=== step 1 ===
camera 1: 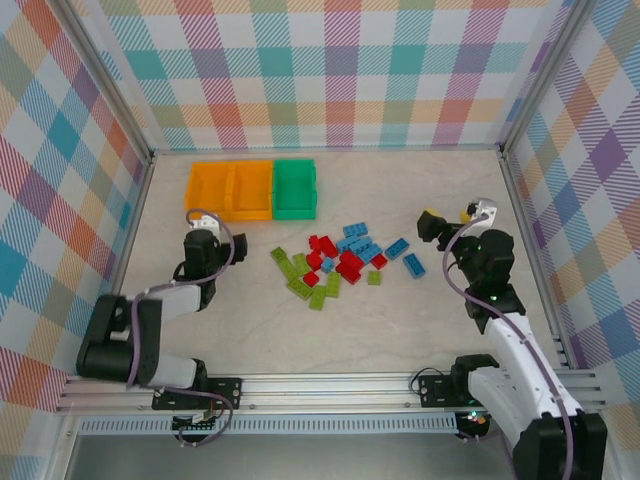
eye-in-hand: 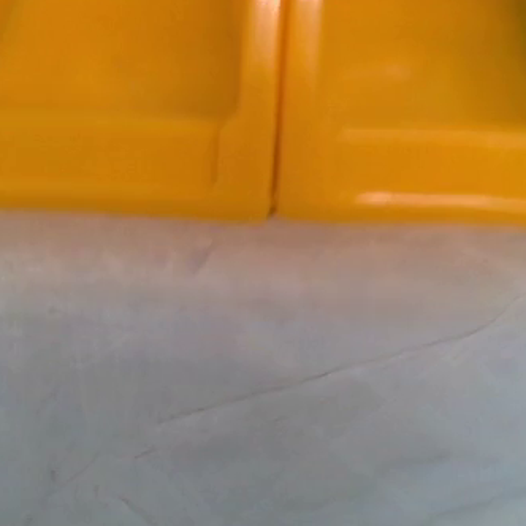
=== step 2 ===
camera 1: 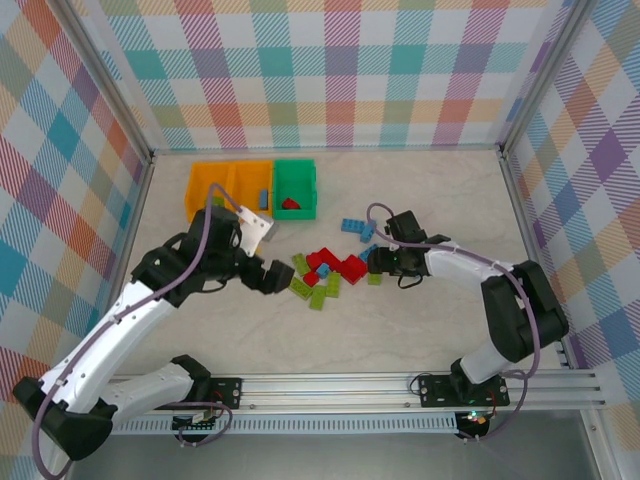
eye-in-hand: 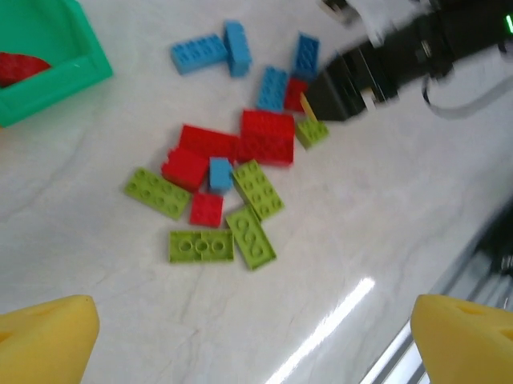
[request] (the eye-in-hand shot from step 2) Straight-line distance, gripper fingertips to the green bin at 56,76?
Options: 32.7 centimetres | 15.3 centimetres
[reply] 32.7 centimetres
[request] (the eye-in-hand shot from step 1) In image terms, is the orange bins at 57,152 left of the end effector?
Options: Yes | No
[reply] Yes
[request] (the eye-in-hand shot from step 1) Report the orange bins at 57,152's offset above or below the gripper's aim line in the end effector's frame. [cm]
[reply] up: 1.7 centimetres
